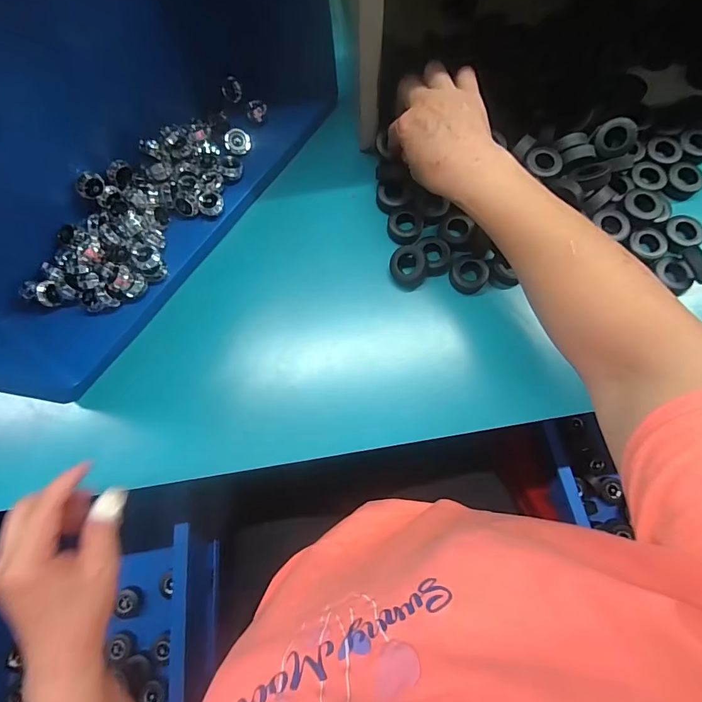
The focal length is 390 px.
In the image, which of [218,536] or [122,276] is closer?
[122,276]

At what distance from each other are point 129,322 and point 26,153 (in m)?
0.166

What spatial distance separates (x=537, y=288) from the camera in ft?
1.019

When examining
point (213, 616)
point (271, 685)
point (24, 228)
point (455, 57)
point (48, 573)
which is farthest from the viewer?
point (213, 616)

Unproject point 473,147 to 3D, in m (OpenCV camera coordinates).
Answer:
(0.099, -0.164, 0.315)

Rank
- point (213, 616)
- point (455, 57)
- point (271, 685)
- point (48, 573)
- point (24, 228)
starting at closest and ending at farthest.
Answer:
point (271, 685)
point (48, 573)
point (24, 228)
point (455, 57)
point (213, 616)

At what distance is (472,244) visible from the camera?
1.332ft

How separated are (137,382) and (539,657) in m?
0.410

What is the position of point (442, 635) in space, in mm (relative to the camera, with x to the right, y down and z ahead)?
(50, 155, 217)

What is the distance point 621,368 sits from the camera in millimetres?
264

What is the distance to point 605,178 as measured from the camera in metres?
0.400

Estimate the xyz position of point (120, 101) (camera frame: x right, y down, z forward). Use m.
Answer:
(-0.224, -0.242, 0.377)

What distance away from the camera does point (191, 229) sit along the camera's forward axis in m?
0.408

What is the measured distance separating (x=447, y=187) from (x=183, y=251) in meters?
0.266

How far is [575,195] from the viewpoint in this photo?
0.398 meters

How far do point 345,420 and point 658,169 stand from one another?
45.0 cm

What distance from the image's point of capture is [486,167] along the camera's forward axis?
1.012 ft

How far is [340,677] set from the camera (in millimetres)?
222

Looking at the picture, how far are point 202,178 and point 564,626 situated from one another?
18.24 inches

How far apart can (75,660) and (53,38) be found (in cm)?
47.6

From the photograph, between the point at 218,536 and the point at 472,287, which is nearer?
the point at 472,287

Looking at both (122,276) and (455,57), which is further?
(455,57)

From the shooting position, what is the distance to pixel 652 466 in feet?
0.726
